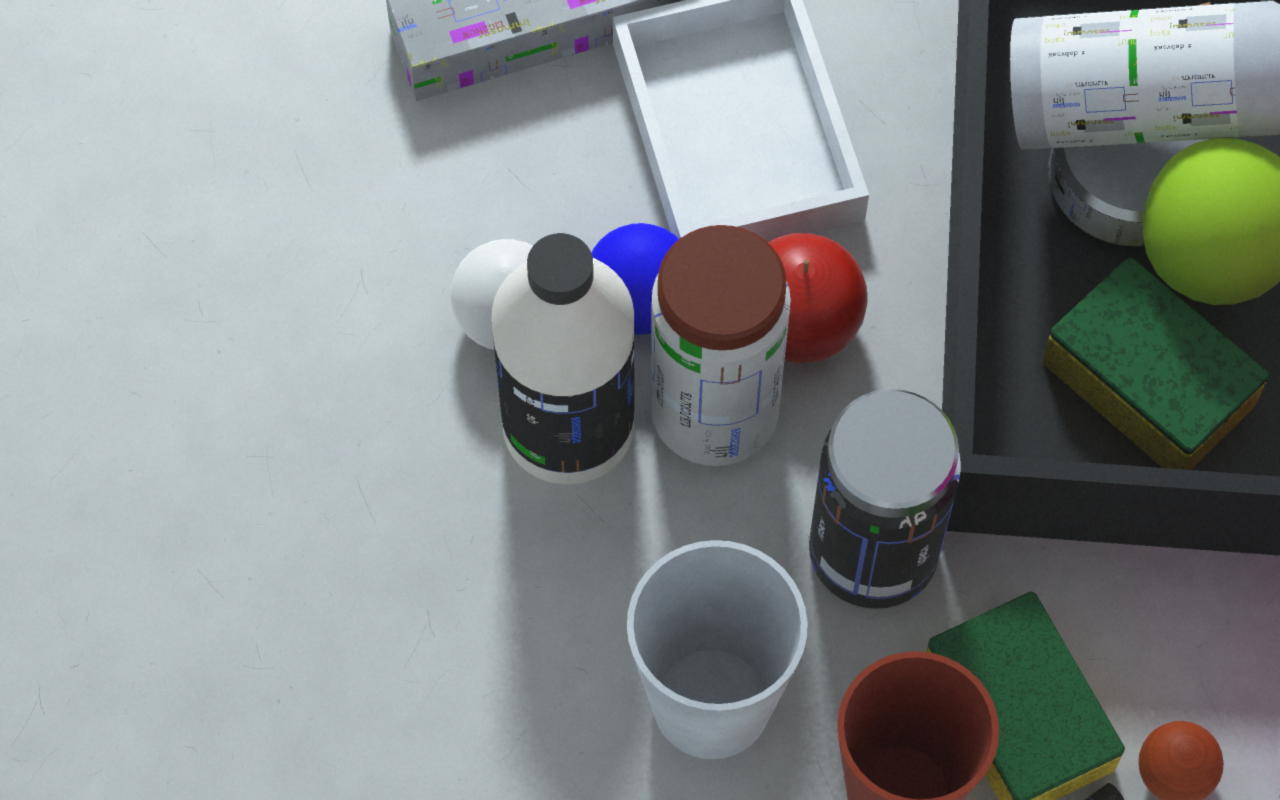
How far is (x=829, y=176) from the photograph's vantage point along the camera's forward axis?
1558 mm

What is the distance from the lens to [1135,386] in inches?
57.71

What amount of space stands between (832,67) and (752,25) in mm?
49

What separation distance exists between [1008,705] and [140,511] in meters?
0.440

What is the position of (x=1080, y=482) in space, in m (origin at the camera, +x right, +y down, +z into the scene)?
(0.209, 0.039, 1.410)

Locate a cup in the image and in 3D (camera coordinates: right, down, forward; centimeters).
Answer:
(916, 730), at (13.1, 15.7, 140.9)

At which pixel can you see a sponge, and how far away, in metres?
(1034, 702), 1.407 metres

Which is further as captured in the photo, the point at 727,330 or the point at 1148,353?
the point at 1148,353

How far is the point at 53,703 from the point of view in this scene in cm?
144.1

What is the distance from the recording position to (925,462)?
135.1 centimetres

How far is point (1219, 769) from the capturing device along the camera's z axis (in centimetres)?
139.6

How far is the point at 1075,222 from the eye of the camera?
154.0 cm

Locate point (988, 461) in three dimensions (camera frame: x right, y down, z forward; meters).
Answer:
(0.166, 0.029, 1.412)

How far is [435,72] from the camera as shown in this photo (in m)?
1.560

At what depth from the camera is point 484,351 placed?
59.81 inches

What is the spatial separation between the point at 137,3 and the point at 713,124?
0.320 m

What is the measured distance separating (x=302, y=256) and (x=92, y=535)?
0.603ft

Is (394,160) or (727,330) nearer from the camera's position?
(727,330)

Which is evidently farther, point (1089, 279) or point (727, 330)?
point (1089, 279)
